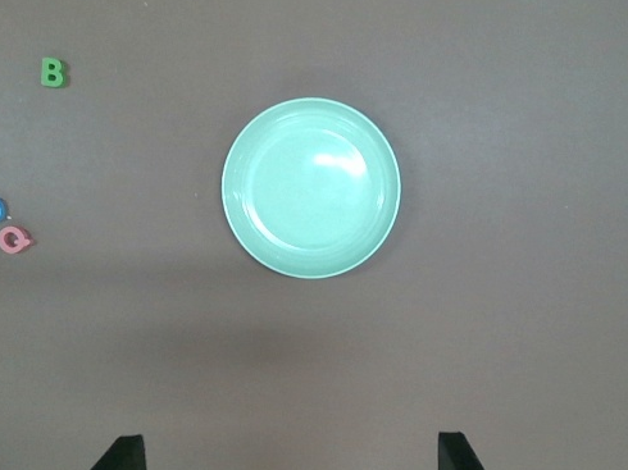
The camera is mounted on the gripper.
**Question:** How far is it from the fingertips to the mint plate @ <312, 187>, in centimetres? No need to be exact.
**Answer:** ~43 centimetres

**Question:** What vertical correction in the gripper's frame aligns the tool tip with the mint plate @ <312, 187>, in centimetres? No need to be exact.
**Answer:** up by 10 centimetres

